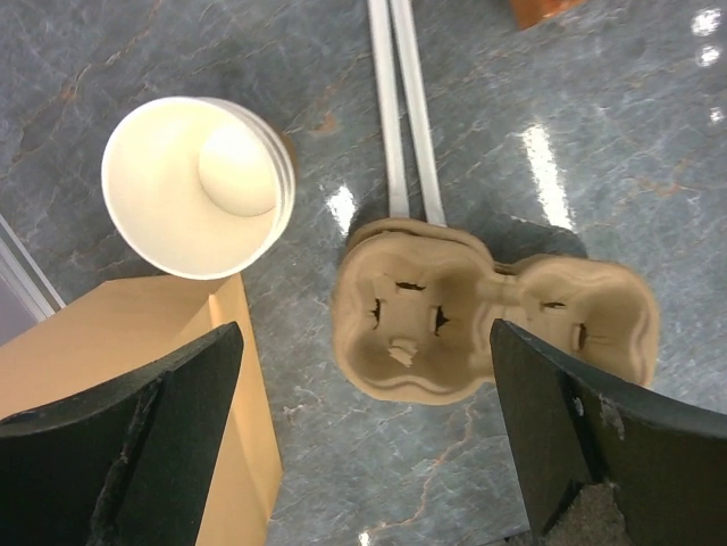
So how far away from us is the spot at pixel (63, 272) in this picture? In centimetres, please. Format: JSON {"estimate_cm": 35.8}
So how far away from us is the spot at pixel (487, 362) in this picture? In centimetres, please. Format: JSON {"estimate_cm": 28.7}
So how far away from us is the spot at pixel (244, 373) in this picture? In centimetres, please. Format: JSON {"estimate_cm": 35.0}
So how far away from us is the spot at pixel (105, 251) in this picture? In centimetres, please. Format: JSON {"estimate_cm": 35.1}
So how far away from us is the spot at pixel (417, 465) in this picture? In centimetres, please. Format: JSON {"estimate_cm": 42.2}
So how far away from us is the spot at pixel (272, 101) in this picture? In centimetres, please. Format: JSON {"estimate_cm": 31.0}
